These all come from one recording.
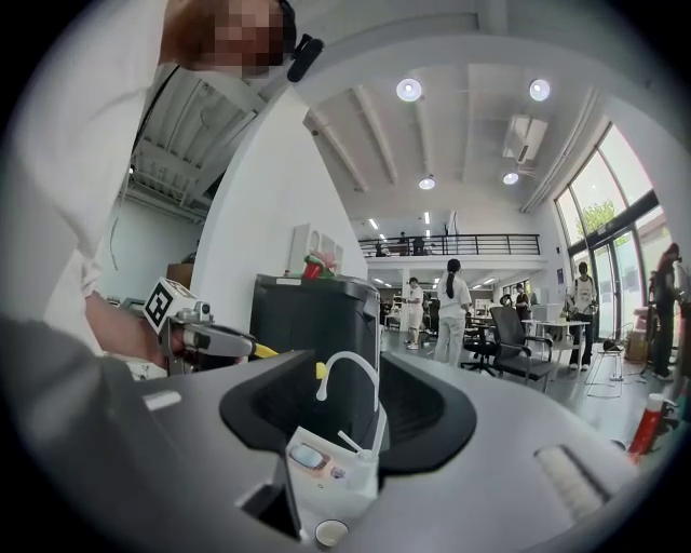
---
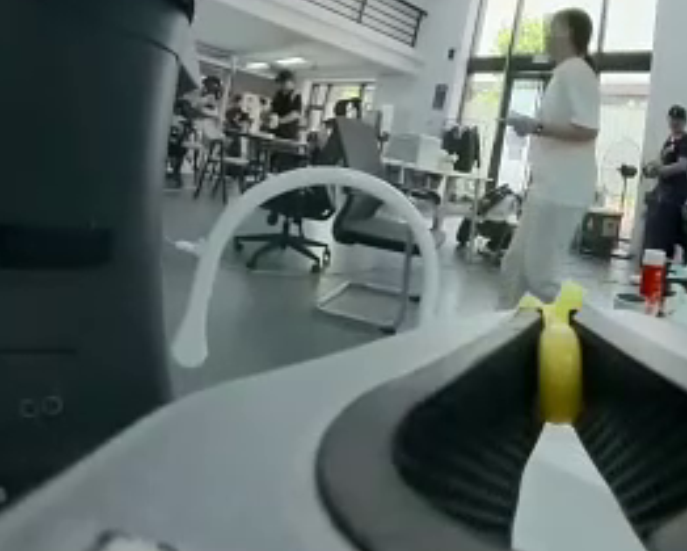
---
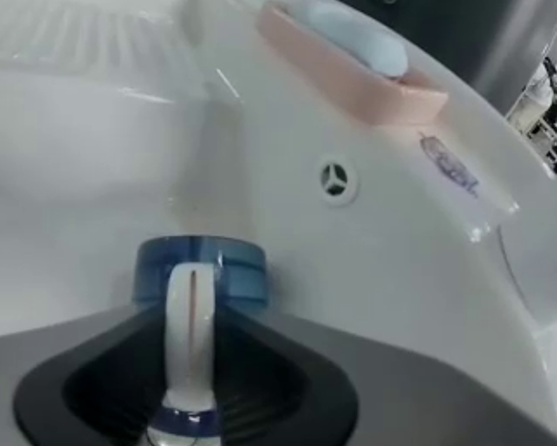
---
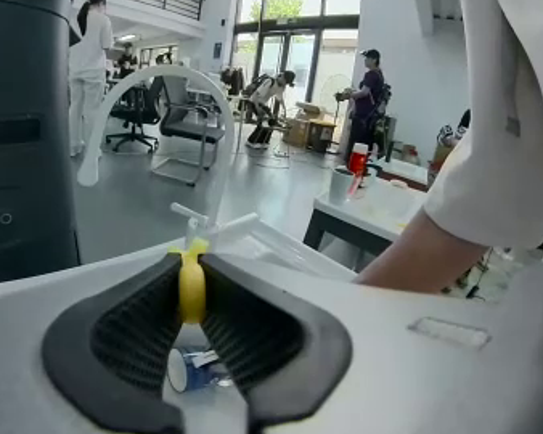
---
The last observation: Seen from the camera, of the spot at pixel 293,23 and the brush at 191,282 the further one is the spot at pixel 293,23.
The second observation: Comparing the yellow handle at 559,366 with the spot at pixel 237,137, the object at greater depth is the spot at pixel 237,137.
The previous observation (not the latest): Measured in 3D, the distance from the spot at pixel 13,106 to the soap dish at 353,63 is one hundred ninety-nine millimetres.
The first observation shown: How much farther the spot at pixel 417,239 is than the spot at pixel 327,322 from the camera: five thousand one hundred sixty-three millimetres.
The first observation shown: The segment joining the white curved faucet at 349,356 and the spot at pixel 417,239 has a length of six thousand two hundred millimetres.
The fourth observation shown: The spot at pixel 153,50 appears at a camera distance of five thousand eighteen millimetres.
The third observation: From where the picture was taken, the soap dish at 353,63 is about one hundred twenty-three millimetres away.
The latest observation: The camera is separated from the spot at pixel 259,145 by three thousand seven hundred sixteen millimetres.
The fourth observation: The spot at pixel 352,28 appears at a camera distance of three thousand eight hundred thirty-five millimetres.
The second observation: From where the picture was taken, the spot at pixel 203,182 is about four thousand nine hundred twenty-two millimetres away.
